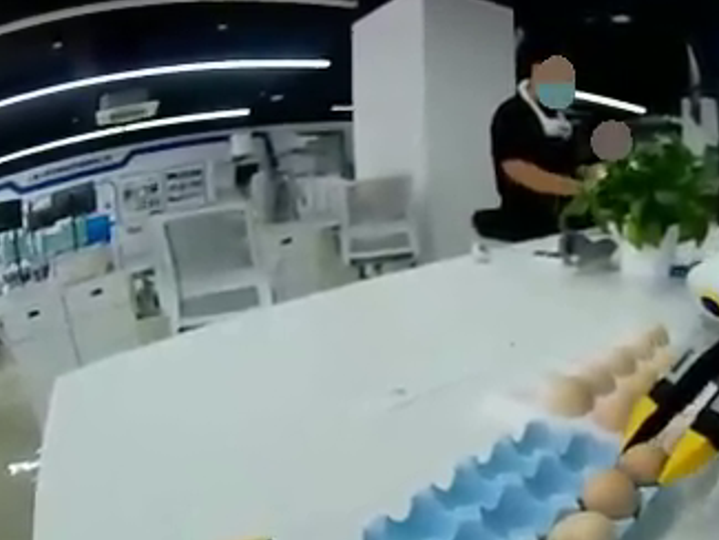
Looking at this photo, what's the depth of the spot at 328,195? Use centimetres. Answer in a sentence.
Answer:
The spot at 328,195 is at a depth of 327.7 centimetres.
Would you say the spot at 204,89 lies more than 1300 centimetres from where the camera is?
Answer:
No.
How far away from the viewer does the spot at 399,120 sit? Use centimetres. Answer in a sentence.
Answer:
The camera sees the spot at 399,120 at a depth of 364.4 centimetres.
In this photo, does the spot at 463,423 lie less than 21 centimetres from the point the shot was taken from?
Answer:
No.
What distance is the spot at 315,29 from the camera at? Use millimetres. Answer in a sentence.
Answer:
In camera coordinates, the spot at 315,29 has a depth of 4402 millimetres.
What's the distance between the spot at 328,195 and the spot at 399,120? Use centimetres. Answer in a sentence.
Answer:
The spot at 399,120 lies at a distance from the spot at 328,195 of about 91.5 centimetres.
